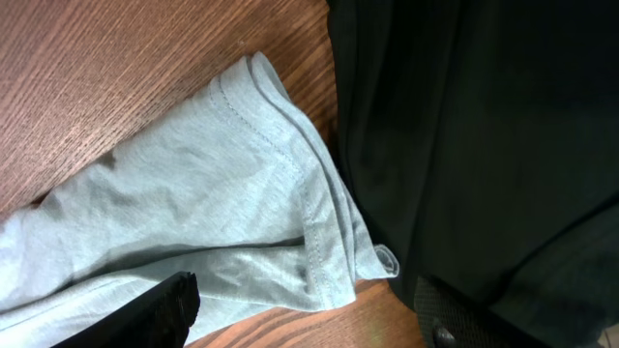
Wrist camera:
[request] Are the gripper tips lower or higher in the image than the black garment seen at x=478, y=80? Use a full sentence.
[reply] The gripper tips are lower in the image.
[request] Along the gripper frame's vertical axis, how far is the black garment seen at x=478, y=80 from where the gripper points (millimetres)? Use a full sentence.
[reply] The gripper's vertical error to the black garment seen at x=478, y=80, expressed in its own frame, is 49 mm up.
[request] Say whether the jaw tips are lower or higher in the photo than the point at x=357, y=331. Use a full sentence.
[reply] The jaw tips are higher in the photo.
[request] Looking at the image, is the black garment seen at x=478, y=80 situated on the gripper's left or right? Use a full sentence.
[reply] In the photo, the black garment seen at x=478, y=80 is found to the right of the gripper.
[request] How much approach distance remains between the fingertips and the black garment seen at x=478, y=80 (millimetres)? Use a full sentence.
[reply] The forward distance from the fingertips along the tool axis to the black garment seen at x=478, y=80 is 86 mm.
